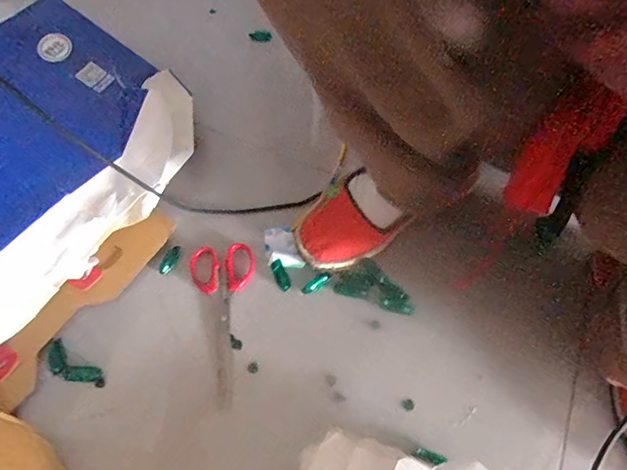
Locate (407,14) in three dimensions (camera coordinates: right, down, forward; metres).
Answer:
(0.082, -0.192, 0.382)

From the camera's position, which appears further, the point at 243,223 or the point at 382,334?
the point at 243,223

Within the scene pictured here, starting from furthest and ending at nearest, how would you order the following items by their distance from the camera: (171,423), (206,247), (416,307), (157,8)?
(157,8) → (206,247) → (416,307) → (171,423)

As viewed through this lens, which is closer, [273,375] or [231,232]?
[273,375]

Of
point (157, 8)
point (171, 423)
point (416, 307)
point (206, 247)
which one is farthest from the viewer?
point (157, 8)

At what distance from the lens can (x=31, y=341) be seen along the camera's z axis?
0.431 m

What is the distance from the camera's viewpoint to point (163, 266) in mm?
479

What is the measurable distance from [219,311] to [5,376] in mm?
203

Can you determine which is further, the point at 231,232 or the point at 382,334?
the point at 231,232

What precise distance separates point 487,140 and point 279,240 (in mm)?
238

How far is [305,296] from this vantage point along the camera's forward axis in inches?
17.96

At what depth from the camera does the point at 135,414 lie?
0.402 metres

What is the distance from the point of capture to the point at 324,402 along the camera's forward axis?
0.410m

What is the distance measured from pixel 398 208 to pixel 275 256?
0.468 ft

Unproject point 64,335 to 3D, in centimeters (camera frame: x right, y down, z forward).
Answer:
(-24.7, 10.0, 43.5)

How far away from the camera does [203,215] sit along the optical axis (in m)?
0.514

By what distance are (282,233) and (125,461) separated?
265mm

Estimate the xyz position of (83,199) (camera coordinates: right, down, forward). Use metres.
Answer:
(-0.253, -0.039, 0.483)

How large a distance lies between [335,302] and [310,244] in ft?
0.219

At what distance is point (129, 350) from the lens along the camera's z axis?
1.422ft

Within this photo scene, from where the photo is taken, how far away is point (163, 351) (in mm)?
432

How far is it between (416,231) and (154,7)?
0.779 meters

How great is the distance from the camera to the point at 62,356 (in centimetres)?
42.4
